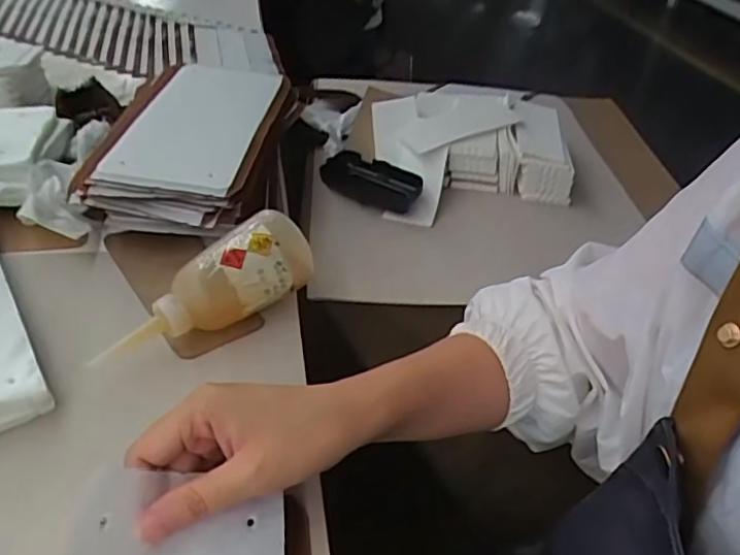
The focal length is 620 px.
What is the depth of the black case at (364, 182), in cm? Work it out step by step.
Edges: (324, 162), (415, 200)
Physical size ≈ 10.8 cm
Size in the image = √((415 − 324)² + (200 − 162)²) = 99 px
Distance = focal length × physical size ÷ size in the image = 620 × 10.8 ÷ 99 = 67.6 cm
